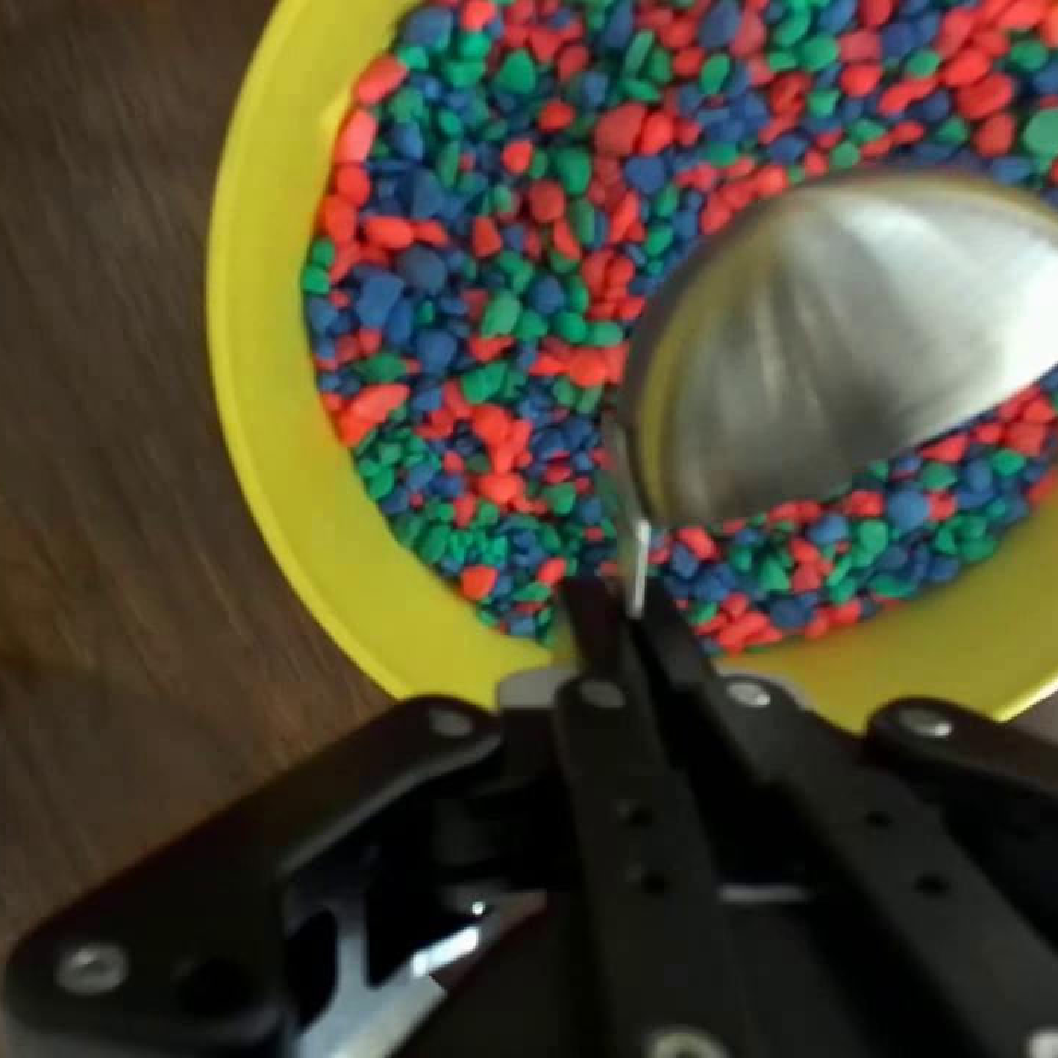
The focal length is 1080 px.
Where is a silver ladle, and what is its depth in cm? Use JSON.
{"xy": [898, 291], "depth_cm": 12.6}
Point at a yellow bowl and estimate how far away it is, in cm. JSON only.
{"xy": [989, 641], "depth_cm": 20.2}
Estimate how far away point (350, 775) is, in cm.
11.0
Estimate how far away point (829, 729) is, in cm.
12.2
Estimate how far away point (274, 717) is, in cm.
26.7
